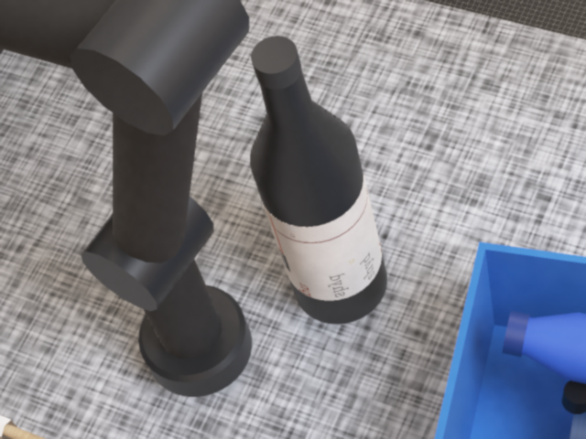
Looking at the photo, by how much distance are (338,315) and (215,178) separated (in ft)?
0.596

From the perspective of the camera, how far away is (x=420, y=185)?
126.5 centimetres

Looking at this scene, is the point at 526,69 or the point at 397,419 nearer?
the point at 397,419

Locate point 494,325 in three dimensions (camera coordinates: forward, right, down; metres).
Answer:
(1.185, 0.155, 0.081)

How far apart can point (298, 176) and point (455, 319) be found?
0.732 ft

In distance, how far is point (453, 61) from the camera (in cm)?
132.5

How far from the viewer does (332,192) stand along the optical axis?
3.468ft

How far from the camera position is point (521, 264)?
1092 mm

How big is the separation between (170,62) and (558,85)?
23.64 inches

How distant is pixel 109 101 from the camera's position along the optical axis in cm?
80.5

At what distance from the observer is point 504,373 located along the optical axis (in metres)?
1.163

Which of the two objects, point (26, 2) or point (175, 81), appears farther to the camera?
point (26, 2)

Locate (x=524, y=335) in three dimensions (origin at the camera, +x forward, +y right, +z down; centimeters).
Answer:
(103.4, 15.5, 7.8)

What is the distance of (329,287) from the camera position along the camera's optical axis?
3.806 ft

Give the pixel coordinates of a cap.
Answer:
(574, 397)

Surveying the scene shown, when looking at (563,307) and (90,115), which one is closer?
(563,307)

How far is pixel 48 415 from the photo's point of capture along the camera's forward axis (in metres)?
1.212

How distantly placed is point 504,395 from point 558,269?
0.122 metres
